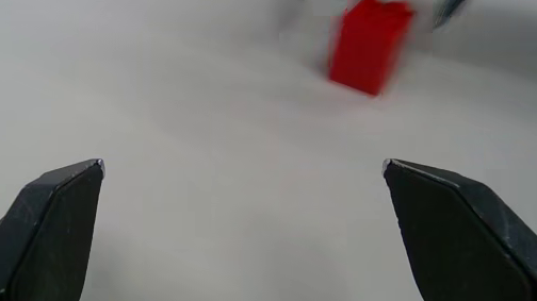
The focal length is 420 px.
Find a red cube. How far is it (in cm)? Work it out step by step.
Position in the image: (375, 27)
Opposite edges: (351, 87), (383, 3)
Size in pixels = sqrt((383 - 351)^2 + (87 - 3)^2) = 90 px
True size ≈ 4.5 cm
Depth = focal length * true size / size in pixels = 420 * 4.5 / 90 = 21.0 cm
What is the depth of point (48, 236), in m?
0.069
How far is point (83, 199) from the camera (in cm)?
8.7
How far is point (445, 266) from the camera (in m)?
0.077
